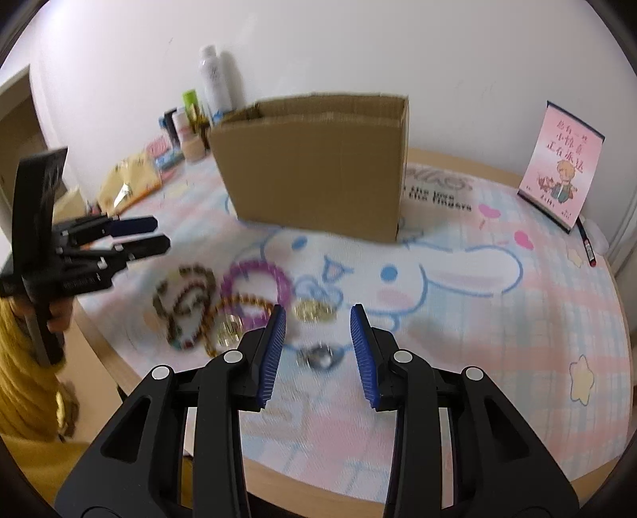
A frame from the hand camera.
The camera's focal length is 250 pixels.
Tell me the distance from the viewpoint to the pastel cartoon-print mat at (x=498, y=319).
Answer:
about 0.157 m
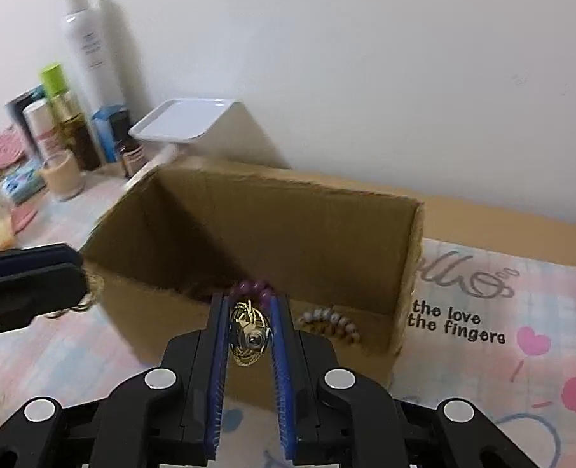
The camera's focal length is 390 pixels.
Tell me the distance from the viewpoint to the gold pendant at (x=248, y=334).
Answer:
about 0.120 m
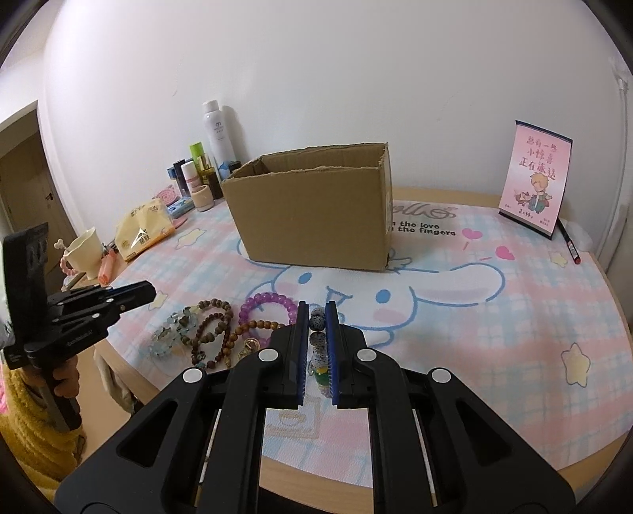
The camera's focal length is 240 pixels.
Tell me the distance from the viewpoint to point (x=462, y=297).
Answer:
about 0.209 m
